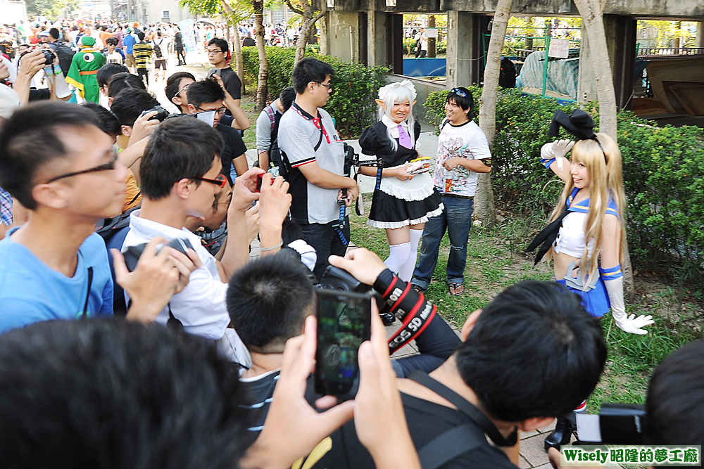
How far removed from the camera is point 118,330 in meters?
0.79

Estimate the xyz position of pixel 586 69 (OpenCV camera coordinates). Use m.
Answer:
(3.38, -2.39, 8.12)

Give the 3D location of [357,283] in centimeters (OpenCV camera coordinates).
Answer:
(2, 15, 177)

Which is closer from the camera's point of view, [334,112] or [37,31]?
[334,112]

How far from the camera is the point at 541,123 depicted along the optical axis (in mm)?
5719

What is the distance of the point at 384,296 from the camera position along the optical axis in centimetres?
177

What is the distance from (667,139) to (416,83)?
923 centimetres

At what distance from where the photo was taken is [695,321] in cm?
418

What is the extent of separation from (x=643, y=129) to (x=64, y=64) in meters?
10.3

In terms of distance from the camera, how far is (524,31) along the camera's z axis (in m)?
19.4

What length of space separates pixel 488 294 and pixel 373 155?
163 cm

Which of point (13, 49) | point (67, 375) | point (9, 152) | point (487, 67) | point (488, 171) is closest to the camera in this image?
point (67, 375)

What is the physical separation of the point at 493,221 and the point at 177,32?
89.8 feet

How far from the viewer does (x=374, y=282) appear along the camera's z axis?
70.0 inches

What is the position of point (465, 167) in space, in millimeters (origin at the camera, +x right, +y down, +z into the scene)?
(963, -567, 4770)

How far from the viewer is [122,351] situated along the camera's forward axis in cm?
75

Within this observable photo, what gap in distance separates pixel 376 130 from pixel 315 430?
3.68 metres

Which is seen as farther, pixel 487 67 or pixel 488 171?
pixel 487 67

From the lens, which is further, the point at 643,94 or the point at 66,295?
the point at 643,94

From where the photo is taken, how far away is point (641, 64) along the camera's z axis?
1184 cm

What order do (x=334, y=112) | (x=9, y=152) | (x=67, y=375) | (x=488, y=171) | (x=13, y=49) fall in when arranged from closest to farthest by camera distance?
(x=67, y=375) → (x=9, y=152) → (x=488, y=171) → (x=334, y=112) → (x=13, y=49)

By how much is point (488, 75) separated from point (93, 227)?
498cm

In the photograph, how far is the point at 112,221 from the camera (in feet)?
9.43
